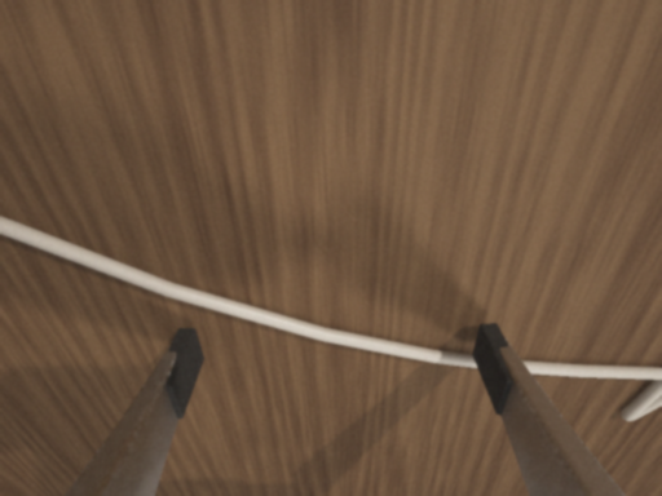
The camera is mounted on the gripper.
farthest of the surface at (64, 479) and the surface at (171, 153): the surface at (64, 479)
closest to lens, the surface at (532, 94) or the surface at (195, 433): the surface at (532, 94)
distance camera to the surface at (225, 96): 101mm
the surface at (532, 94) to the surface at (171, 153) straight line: 101mm
